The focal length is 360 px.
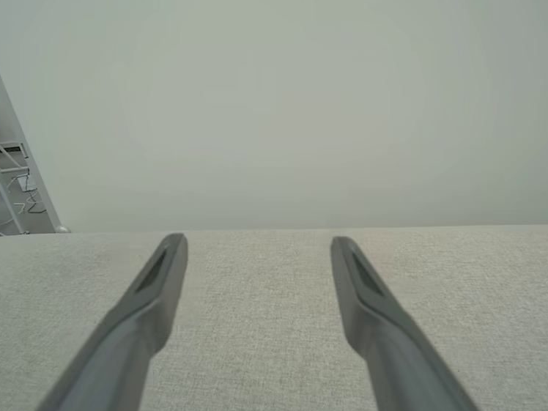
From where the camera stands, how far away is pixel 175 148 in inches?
27.60

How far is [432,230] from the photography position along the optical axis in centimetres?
45.2

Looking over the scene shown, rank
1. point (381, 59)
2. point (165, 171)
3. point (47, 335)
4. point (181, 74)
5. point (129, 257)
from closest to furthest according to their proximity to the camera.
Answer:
point (47, 335) < point (129, 257) < point (381, 59) < point (181, 74) < point (165, 171)

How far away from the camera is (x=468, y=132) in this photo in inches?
23.35

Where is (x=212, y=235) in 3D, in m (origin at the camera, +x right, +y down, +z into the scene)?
(-0.085, 0.041, 0.489)

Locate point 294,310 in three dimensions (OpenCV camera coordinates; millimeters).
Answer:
(18, 93, 322)

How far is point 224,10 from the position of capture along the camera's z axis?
575 millimetres

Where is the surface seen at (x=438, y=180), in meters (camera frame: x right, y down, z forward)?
(0.278, -0.042, 0.634)

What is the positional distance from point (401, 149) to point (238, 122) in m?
0.284

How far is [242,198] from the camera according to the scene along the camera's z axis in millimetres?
720

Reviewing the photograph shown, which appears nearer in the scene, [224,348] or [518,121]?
[224,348]

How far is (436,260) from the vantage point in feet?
1.258

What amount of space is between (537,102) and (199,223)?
0.619 metres

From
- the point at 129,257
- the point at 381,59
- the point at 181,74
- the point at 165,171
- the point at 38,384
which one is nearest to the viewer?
the point at 38,384

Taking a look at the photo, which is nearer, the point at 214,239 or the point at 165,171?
the point at 214,239

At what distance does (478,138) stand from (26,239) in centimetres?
73.9

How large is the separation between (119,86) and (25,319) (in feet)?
1.557

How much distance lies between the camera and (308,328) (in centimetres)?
30.0

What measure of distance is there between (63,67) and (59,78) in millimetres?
27

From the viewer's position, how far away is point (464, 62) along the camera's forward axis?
551 mm

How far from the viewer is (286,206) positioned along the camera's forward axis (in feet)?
2.327

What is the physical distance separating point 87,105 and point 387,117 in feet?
1.858

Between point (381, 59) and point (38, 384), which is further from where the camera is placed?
point (381, 59)
